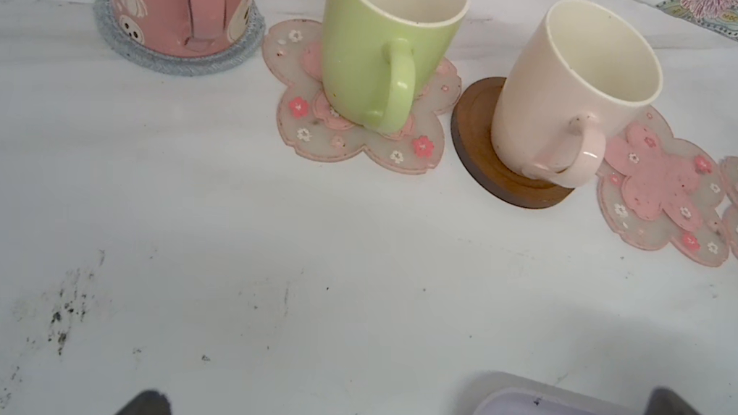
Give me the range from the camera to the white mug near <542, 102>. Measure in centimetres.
29.8 cm
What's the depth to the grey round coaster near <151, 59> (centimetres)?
31.5 cm
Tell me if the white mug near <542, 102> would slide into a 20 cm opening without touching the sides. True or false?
true
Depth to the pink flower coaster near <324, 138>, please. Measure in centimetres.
33.2 cm
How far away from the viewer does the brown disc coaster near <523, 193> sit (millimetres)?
351 mm
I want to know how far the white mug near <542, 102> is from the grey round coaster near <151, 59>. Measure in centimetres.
25.0 cm
